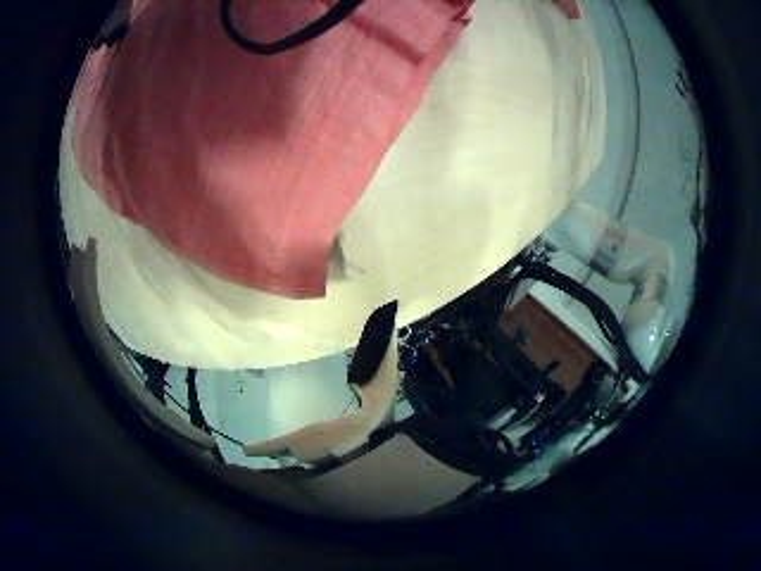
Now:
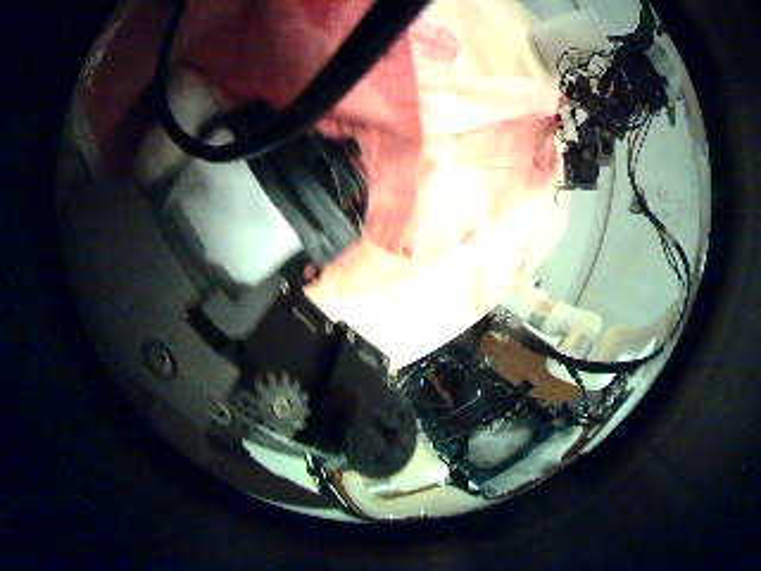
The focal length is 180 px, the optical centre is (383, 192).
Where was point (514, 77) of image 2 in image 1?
out of view
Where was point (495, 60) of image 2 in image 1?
out of view
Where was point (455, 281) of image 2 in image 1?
[503, 61]
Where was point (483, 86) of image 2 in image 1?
out of view
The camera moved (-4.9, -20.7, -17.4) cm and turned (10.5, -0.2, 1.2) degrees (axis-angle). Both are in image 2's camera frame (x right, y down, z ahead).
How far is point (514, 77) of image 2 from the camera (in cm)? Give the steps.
Match in image 1: out of view, so can't triangulate
Estimated depth ≈ 24.3 cm
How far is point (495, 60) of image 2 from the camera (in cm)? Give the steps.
Match in image 1: out of view, so can't triangulate
Estimated depth ≈ 22.1 cm
